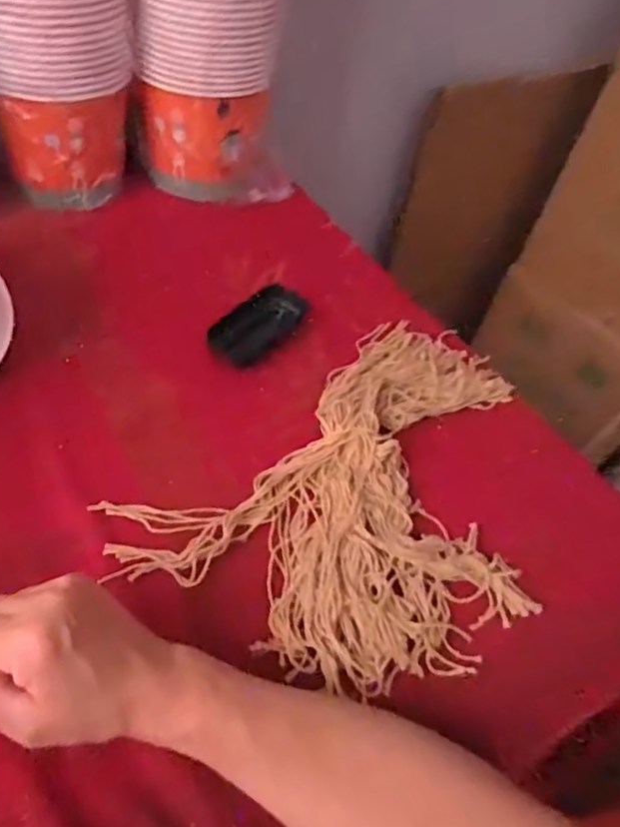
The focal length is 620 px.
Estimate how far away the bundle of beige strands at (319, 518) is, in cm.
48.6
